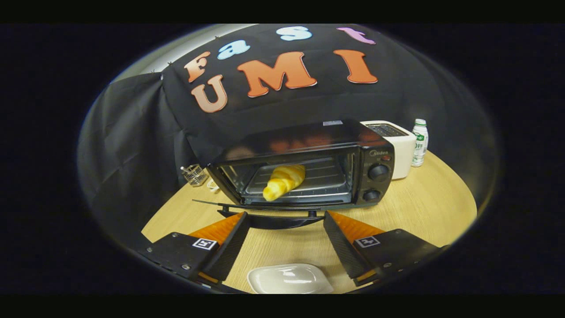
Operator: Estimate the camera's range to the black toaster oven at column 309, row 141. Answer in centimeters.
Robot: About 26.3 cm
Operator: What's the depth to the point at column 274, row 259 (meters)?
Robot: About 0.225 m
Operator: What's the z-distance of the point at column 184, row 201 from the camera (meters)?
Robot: About 0.520 m
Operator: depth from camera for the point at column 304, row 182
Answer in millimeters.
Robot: About 330 mm
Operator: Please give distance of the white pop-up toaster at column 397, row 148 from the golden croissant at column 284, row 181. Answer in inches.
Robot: About 11.3 in
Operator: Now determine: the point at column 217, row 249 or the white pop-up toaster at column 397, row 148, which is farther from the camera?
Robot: The white pop-up toaster at column 397, row 148
